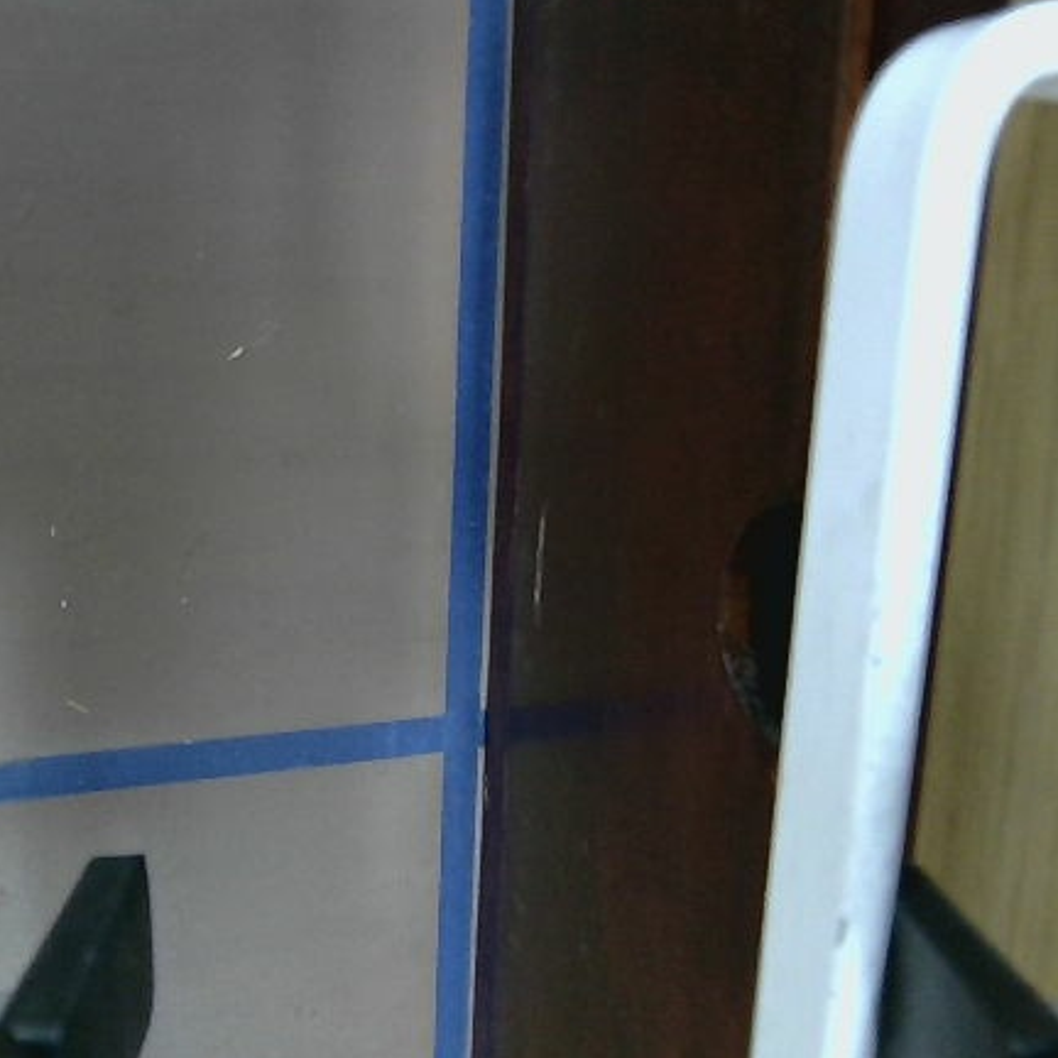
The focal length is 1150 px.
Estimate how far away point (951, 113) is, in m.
0.114
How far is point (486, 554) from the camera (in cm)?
28.9
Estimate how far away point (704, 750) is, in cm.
20.7
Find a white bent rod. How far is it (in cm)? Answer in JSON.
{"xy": [914, 184], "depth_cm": 11.5}
